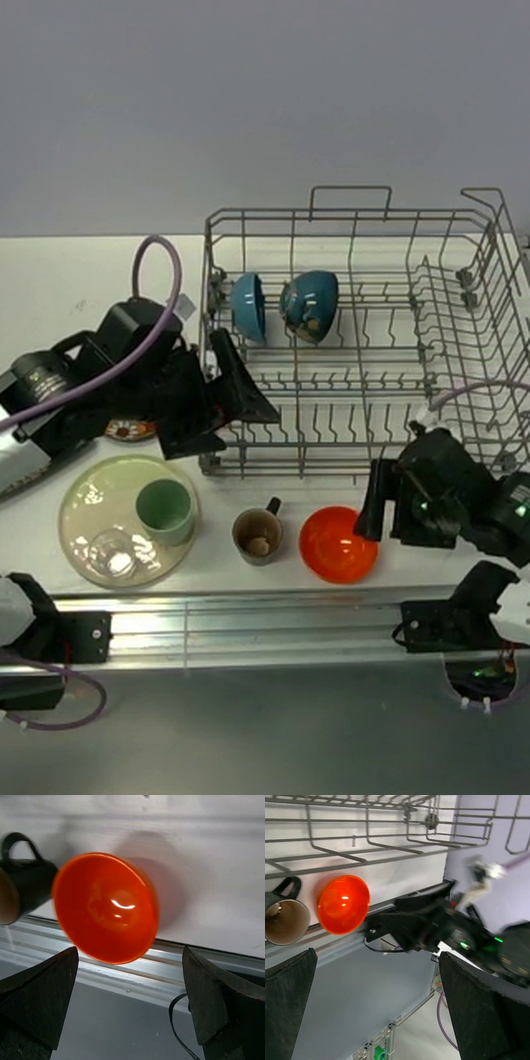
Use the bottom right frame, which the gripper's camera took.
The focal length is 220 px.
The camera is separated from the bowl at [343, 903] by 414 mm.
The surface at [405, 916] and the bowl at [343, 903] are 148 mm apart.
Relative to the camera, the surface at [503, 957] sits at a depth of 257 mm.
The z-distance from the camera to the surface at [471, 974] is 101 mm.
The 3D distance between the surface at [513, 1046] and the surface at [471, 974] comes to 37 mm.
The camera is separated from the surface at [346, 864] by 398 mm.
